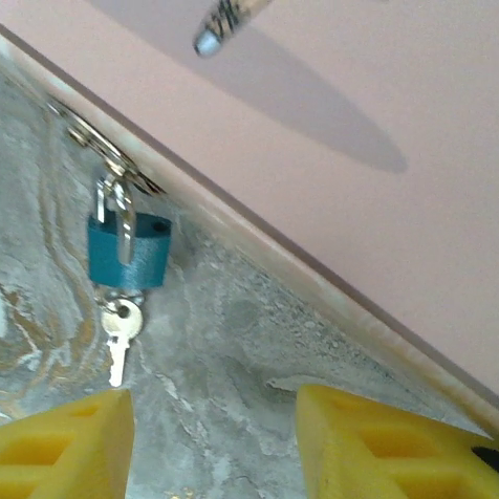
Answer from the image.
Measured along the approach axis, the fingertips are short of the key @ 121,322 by 52 mm.
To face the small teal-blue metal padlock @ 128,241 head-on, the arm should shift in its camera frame up.
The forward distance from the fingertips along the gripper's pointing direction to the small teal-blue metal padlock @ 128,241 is 43 mm.
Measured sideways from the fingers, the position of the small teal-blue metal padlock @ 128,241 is 25 mm to the left.
